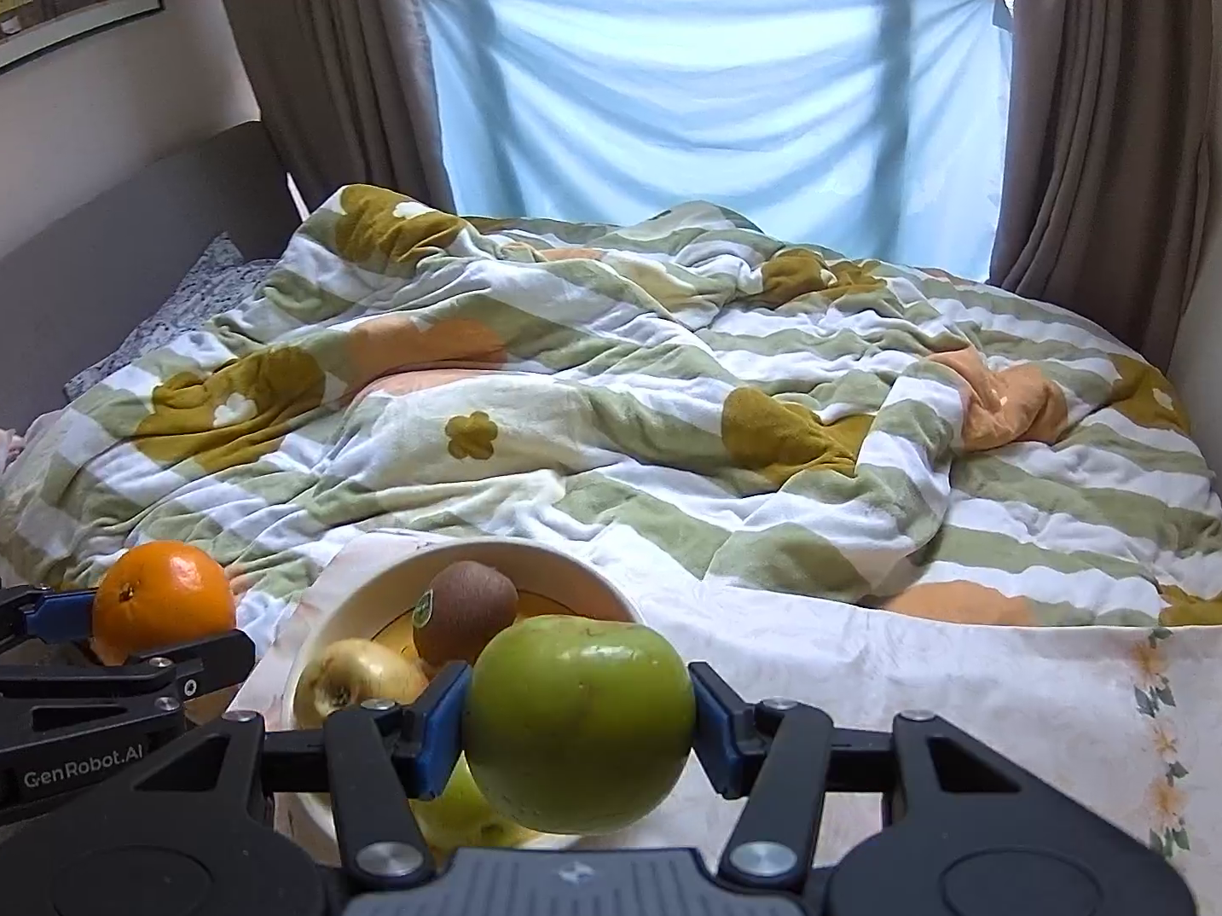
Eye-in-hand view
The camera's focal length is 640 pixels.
Prompt: I'd like to know the width of the green apple at pixel (576, 725). Measure in m.
Response: 0.043

